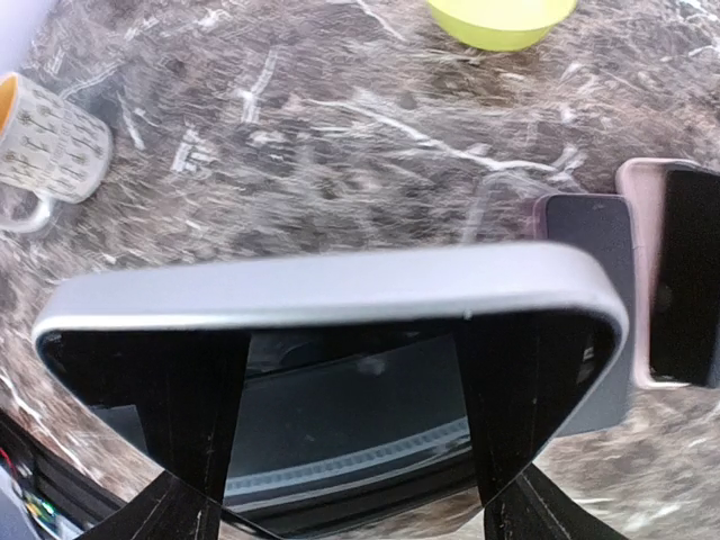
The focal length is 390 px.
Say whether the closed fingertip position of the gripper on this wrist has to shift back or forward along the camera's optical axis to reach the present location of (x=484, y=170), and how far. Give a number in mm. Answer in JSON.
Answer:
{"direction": "forward", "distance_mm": 141}

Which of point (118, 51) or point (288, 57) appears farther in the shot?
point (118, 51)

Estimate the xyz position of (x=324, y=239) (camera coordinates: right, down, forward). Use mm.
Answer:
(-16, -21, 252)

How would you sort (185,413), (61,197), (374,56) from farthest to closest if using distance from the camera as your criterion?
1. (61,197)
2. (374,56)
3. (185,413)

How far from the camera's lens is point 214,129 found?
28.2cm

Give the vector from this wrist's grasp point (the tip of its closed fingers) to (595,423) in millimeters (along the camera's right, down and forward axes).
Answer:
(151, 42, 98)

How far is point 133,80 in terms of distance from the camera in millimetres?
313

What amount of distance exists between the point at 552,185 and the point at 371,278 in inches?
9.09

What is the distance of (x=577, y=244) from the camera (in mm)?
197

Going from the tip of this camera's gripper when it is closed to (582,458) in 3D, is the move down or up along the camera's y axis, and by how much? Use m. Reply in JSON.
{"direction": "down", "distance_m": 0.071}

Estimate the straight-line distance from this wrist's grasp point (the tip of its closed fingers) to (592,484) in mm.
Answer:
213

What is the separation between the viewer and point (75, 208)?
1.019 feet

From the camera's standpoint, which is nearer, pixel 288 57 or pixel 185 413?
pixel 185 413

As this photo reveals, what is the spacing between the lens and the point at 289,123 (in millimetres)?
267

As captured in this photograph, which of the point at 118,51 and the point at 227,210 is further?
the point at 118,51

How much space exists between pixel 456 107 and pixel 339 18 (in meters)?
0.128

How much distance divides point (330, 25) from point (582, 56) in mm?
202

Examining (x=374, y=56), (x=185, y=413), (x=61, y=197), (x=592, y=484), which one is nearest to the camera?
(x=185, y=413)

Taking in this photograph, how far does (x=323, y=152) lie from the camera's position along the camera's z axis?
0.850 feet

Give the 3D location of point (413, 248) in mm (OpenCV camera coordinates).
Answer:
(40, -14, 239)

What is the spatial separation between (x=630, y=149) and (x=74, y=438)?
534 mm

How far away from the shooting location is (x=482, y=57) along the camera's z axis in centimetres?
24.2

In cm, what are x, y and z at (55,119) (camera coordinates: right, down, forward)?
(-23.7, -12.2, 23.2)

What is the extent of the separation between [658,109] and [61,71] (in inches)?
25.02

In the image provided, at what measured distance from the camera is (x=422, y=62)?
251 millimetres

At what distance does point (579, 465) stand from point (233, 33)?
0.436 metres

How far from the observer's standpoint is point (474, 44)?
226mm
